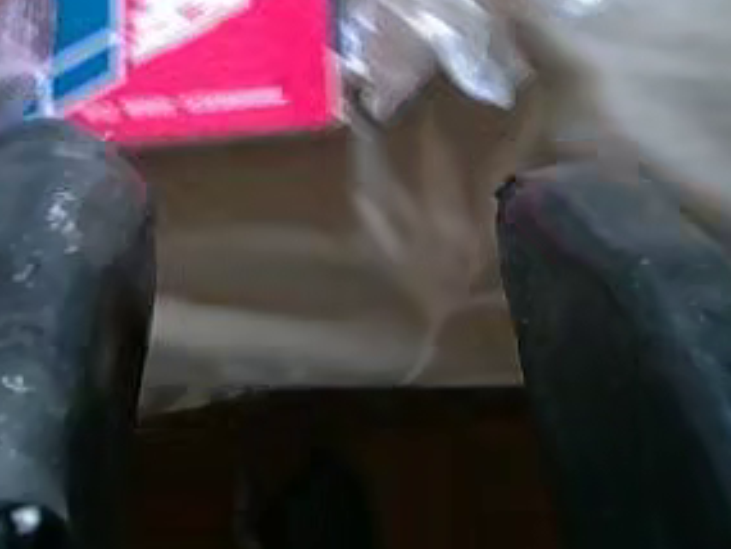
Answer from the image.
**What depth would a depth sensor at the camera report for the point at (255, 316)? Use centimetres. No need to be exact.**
Close to 25 cm.

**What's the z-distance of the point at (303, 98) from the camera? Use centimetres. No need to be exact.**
Roughly 22 cm from the viewpoint.

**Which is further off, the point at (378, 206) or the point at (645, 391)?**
That would be the point at (378, 206).

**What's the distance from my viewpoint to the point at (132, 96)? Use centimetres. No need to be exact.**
Somewhere near 22 cm.

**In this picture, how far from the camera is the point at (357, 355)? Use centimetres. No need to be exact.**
Depth: 26 cm.

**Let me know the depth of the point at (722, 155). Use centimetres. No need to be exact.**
Roughly 23 cm.

